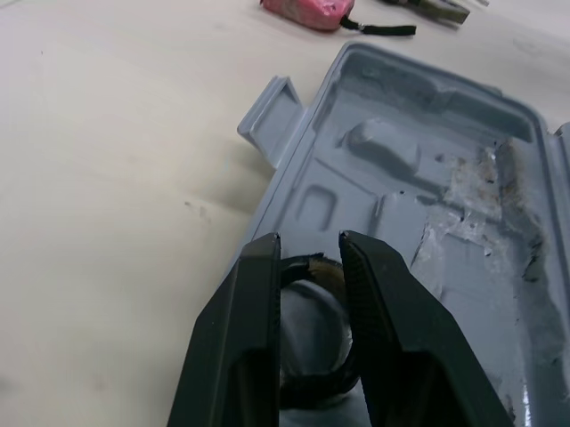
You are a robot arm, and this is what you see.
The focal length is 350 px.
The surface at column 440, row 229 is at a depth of 5.7 inches.
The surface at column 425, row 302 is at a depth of 2.6 inches.
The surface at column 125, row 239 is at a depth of 5.1 inches.
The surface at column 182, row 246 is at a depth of 5.2 inches.
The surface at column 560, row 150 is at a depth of 7.2 inches.
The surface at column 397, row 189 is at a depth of 6.0 inches.
